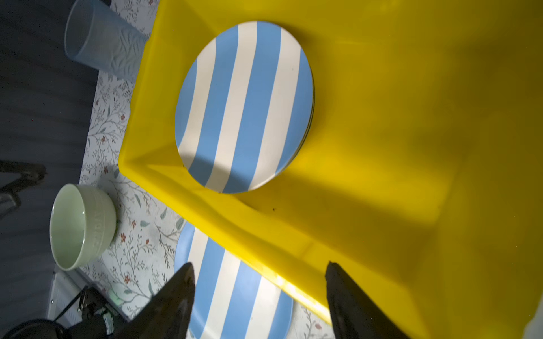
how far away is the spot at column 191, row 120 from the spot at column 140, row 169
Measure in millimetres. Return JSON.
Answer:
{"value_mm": 91}
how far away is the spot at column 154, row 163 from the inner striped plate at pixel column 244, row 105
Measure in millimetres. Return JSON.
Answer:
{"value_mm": 157}
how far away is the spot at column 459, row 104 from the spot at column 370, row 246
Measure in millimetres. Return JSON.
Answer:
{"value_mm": 147}
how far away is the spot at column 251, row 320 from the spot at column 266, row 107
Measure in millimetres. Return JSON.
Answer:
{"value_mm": 250}
